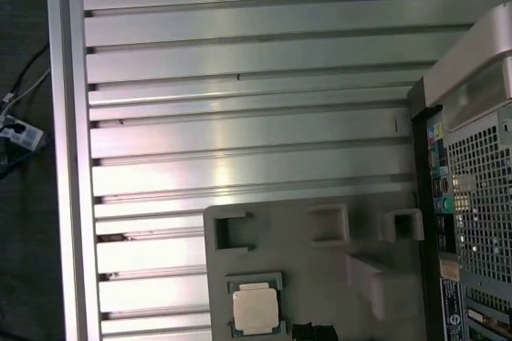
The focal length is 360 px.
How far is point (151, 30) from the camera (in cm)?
37.6
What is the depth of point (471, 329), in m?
0.329
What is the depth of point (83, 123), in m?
0.371
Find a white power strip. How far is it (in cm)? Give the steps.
Location: (31, 139)
Edge pixels: (17, 144), (27, 124)
Size in pixels = √((27 − 17)² + (144 − 124)²) = 22 px
Actual size ≈ 7.3 cm
Depth = focal length × actual size ÷ size in pixels = 360 × 7.3 ÷ 22 = 119.5 cm
